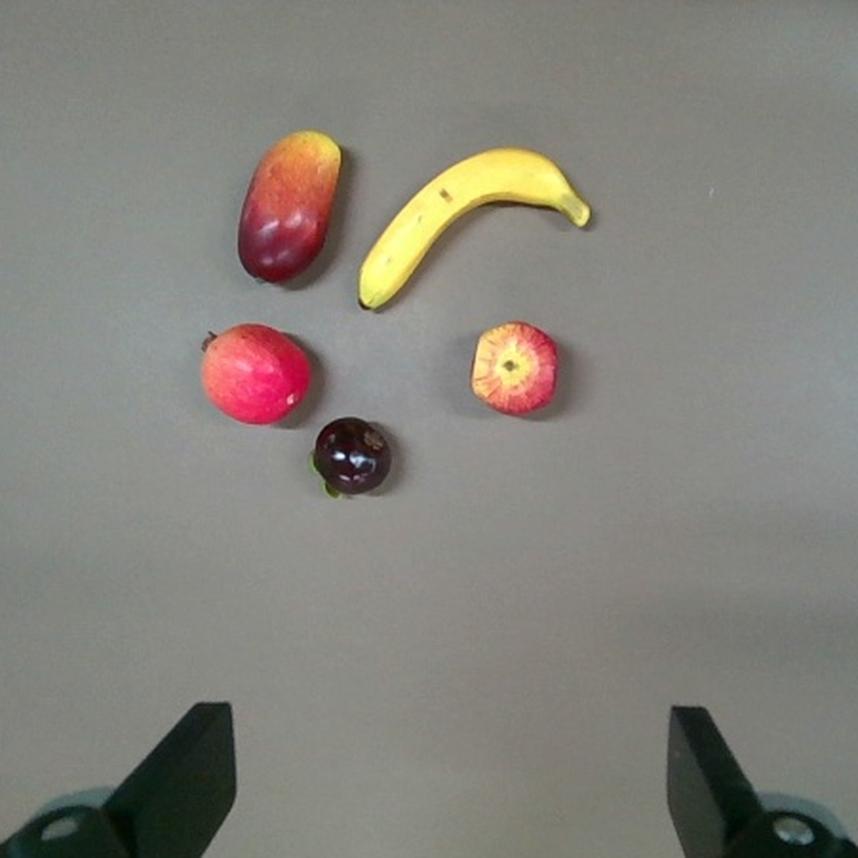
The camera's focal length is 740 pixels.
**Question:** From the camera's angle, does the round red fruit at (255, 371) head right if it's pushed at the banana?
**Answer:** yes

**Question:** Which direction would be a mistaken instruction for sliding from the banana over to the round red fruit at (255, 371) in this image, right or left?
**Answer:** right

